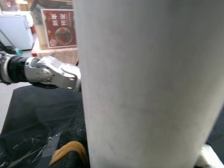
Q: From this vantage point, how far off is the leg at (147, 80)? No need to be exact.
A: 5 cm
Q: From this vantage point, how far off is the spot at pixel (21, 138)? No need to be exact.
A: 27 cm
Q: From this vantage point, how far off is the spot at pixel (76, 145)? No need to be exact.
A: 6 cm
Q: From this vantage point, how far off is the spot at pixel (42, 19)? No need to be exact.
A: 61 cm
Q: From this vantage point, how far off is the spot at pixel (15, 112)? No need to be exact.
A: 32 cm
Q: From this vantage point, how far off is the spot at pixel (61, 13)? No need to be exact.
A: 63 cm
